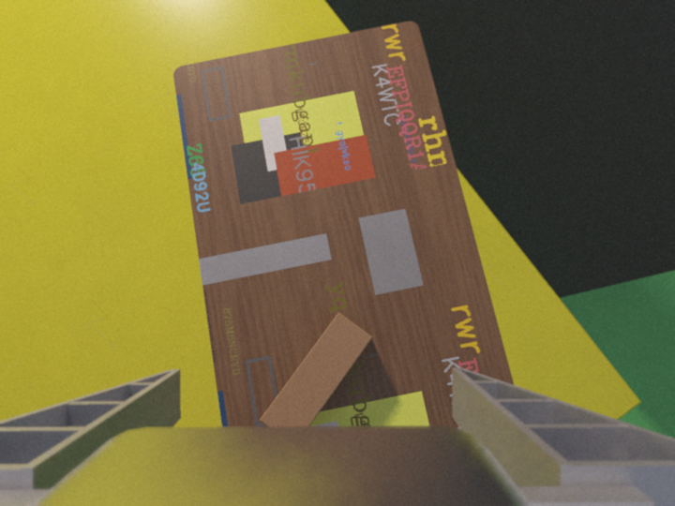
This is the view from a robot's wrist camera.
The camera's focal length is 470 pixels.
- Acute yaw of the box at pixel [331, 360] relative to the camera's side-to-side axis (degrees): 54
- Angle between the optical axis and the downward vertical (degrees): 12
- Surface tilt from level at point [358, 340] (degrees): 0
